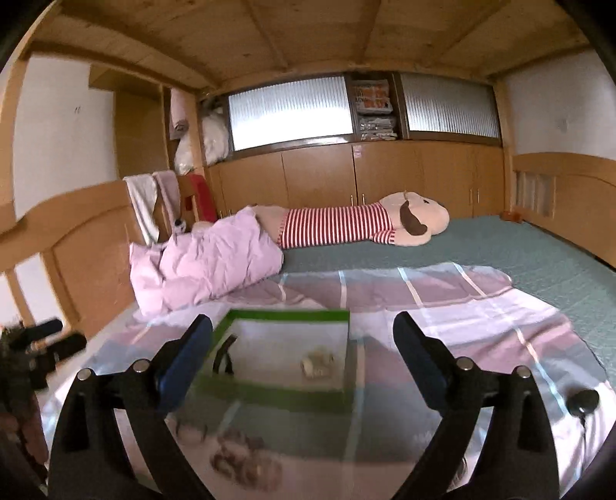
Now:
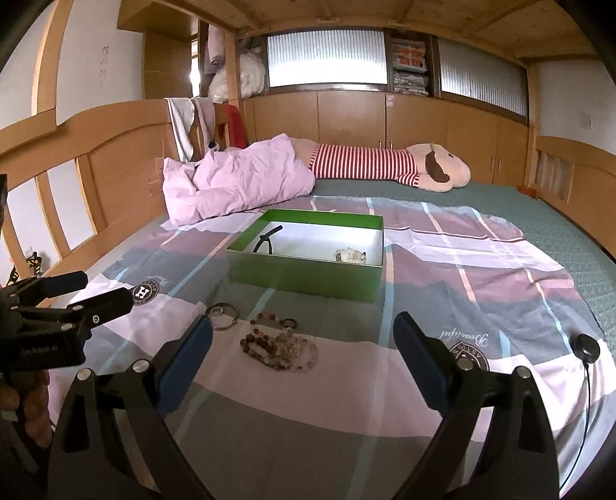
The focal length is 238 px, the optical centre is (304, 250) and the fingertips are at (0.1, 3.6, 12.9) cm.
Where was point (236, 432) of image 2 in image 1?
out of view
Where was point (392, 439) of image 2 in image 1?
out of view
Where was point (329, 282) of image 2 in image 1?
[293, 400]
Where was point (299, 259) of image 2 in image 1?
[259, 384]
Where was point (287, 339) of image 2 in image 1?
[252, 461]
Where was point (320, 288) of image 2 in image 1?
[285, 404]
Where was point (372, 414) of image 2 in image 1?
out of view
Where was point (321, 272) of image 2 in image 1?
[282, 394]
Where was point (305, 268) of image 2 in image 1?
[266, 391]
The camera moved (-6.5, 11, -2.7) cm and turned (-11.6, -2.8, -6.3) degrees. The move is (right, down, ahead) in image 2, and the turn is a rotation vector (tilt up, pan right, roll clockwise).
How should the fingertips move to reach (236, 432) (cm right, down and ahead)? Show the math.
Same point in image 1: out of view, so can't triangulate
Depth ≈ 20.0 cm
Right of the camera ≈ -7.5 cm
Down from the camera ≈ 20.3 cm
From the fingertips = (right, down, depth) - fingertips = (-7.5, 20.3, 20.0) - (0.1, 3.6, 12.9) = (-7.6, 16.7, 7.1) cm
If I closed now, would that point be between the fingertips? no
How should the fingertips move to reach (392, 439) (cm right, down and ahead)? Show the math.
Same point in image 1: out of view, so can't triangulate
Depth ≈ 18.1 cm
Right of the camera ≈ 9.4 cm
Down from the camera ≈ 20.3 cm
From the fingertips = (right, down, depth) - fingertips = (9.4, 20.3, 18.1) - (0.1, 3.6, 12.9) = (9.3, 16.7, 5.2) cm
If I closed now, would that point be between the fingertips? no
